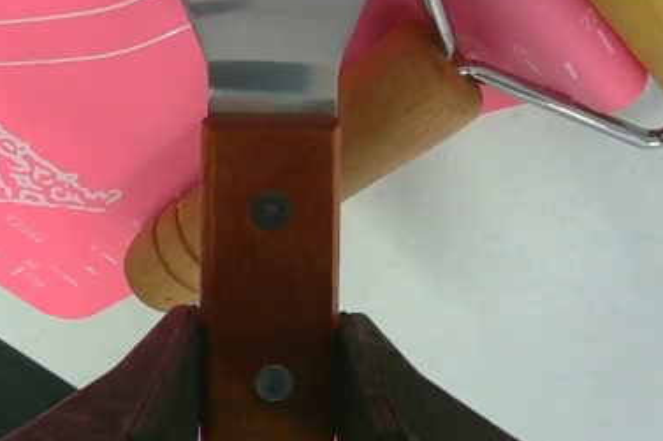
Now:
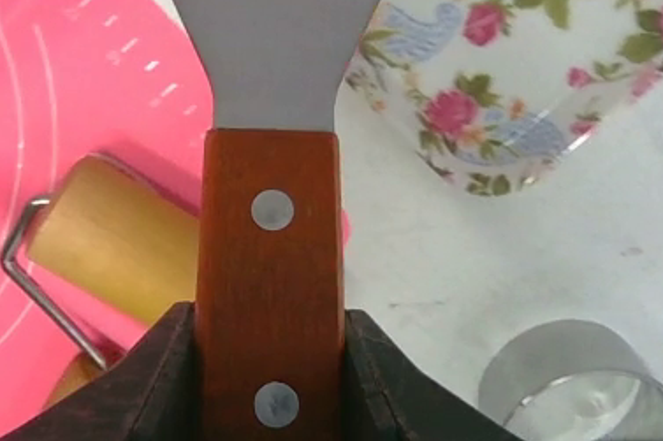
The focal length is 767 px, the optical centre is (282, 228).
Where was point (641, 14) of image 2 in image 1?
out of view
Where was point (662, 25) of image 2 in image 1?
out of view
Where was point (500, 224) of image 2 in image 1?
out of view
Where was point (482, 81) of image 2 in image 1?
out of view
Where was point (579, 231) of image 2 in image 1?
out of view
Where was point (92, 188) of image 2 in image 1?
out of view
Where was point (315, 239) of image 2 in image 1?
moved
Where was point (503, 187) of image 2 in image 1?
out of view
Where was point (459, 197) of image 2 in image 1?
out of view
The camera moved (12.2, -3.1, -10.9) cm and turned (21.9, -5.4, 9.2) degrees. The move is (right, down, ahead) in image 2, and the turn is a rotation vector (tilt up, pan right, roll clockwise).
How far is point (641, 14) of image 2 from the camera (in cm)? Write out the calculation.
In image 1: out of view, so can't triangulate
Estimated depth ≈ 24.6 cm
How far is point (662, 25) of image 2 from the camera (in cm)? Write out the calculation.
In image 1: out of view, so can't triangulate
Estimated depth ≈ 24.6 cm
